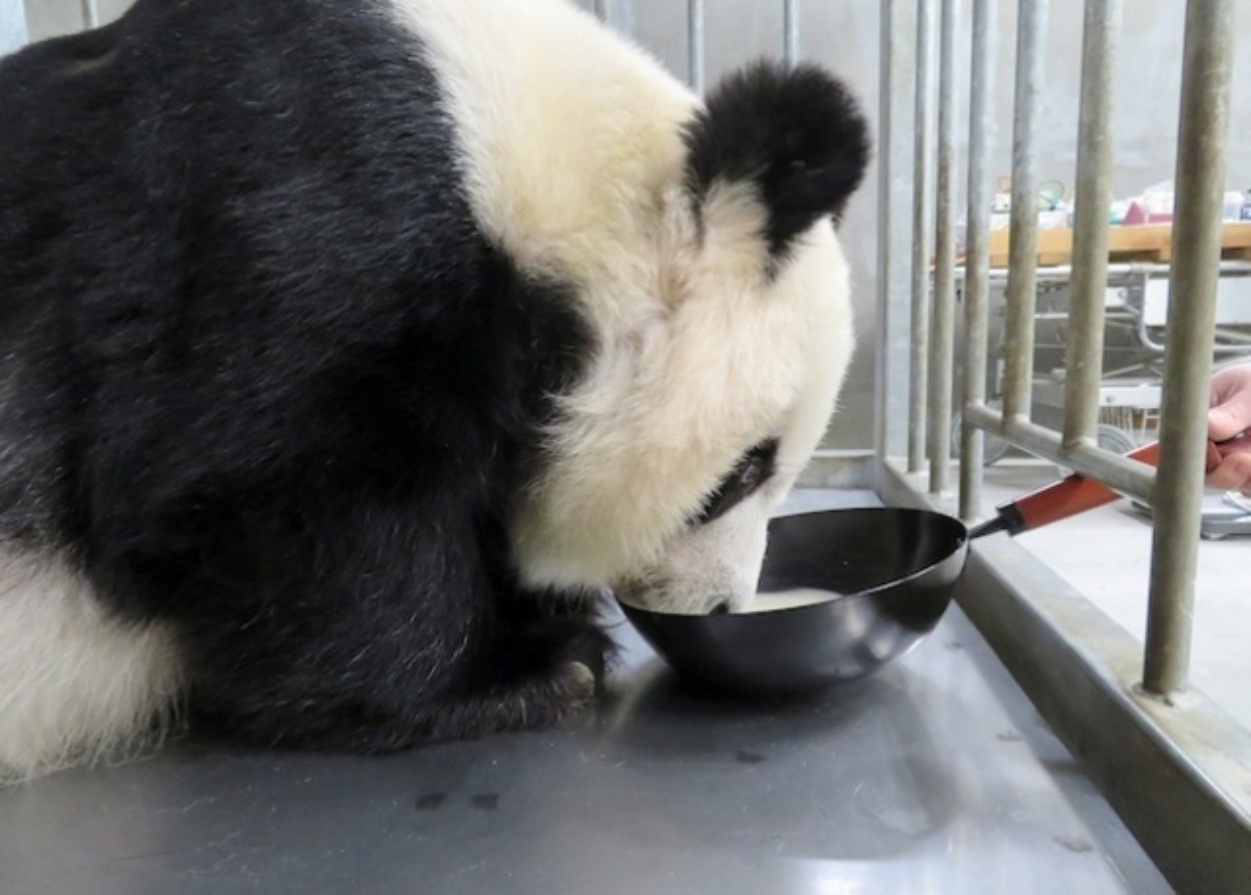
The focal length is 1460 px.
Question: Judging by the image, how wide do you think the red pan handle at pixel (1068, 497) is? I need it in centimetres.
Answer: Close to 2.4 cm.

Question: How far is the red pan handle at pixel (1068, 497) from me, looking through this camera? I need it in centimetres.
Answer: It's roughly 93.9 cm from the lens.

